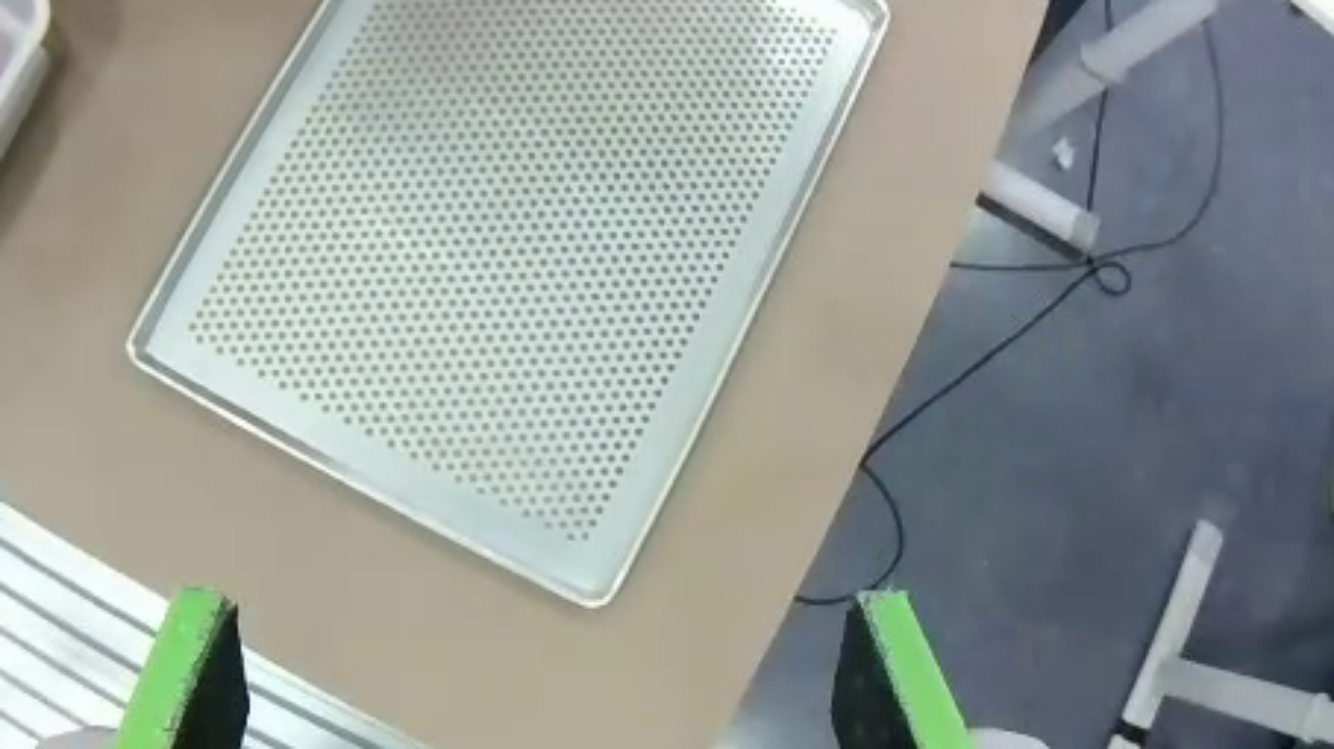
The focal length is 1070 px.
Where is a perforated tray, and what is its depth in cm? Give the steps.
Position in the image: (477, 254)
Edge pixels: (279, 74), (752, 310)
Apparent size = sqrt((752 - 279)^2 + (310 - 74)^2) = 529 px
True size: about 31.0 cm
Distance from the camera = focal length * true size / apparent size = 1070 * 31.0 / 529 = 62.7 cm
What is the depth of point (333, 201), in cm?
60.3
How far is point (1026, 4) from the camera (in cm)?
64.4
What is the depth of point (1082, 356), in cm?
152.7
